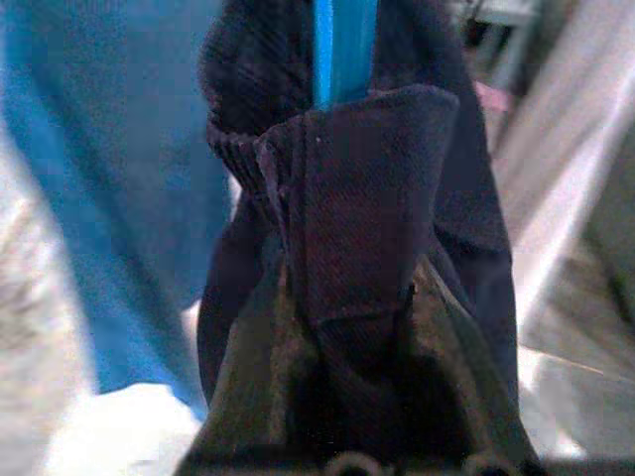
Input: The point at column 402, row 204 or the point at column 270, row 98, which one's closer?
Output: point at column 402, row 204
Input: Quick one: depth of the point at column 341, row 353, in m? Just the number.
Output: 0.062
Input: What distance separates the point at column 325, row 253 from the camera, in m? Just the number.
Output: 0.061
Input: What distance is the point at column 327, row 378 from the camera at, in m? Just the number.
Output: 0.063
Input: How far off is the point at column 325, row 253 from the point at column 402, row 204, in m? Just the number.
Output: 0.014
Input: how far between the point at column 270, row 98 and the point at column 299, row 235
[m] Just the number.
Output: 0.058
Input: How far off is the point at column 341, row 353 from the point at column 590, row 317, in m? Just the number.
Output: 1.141
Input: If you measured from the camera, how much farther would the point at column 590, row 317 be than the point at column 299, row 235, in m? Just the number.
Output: 0.912
